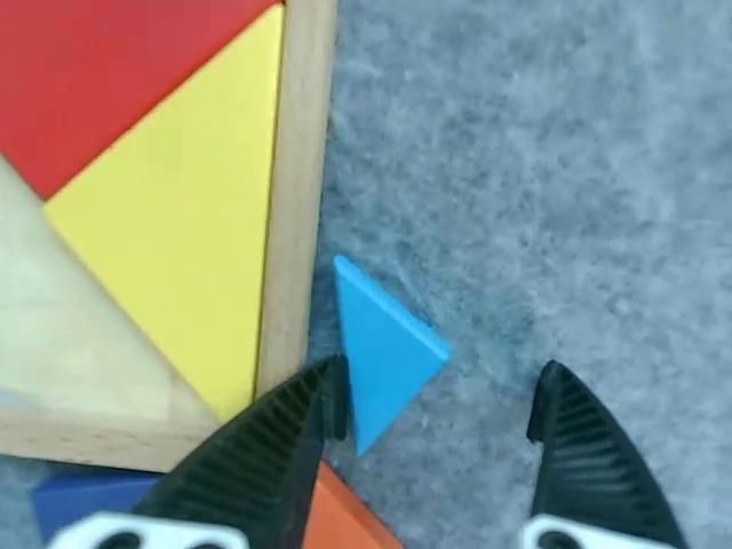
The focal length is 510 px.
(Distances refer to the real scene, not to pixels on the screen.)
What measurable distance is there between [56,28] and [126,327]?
6.7 centimetres

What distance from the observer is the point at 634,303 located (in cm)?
12.1

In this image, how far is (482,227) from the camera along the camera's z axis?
120mm

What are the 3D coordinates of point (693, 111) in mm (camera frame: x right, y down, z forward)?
(69, -36, 113)

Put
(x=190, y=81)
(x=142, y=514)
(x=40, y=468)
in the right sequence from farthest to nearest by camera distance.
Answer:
(x=40, y=468), (x=190, y=81), (x=142, y=514)

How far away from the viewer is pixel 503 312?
0.402 feet

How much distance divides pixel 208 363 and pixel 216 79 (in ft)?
0.205

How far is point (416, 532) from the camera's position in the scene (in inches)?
5.27

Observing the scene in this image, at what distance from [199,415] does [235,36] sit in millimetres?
86

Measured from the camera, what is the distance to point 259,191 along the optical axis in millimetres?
113

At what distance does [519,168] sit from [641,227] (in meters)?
0.031

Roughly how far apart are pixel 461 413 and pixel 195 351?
2.57 inches

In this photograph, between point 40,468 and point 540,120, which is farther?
point 40,468

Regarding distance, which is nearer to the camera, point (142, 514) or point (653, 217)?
point (142, 514)

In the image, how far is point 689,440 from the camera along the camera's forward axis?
0.125m

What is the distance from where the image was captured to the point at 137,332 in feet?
0.405

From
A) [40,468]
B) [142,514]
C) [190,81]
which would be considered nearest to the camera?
[142,514]

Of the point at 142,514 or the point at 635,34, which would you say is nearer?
the point at 142,514

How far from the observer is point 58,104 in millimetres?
112

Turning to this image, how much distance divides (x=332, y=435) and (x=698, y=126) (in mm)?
105

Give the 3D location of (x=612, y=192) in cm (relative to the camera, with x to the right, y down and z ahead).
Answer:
(5.3, -1.9, 11.7)

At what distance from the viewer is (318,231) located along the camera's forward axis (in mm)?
123

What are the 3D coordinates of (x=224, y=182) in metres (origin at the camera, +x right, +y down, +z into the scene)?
(-0.034, -0.020, 0.113)
